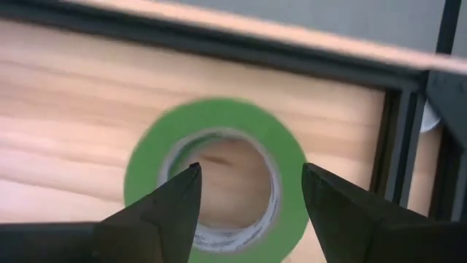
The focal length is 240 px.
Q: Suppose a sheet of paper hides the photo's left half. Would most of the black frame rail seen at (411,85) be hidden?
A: No.
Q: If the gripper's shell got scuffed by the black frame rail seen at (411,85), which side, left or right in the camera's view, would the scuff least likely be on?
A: Left.
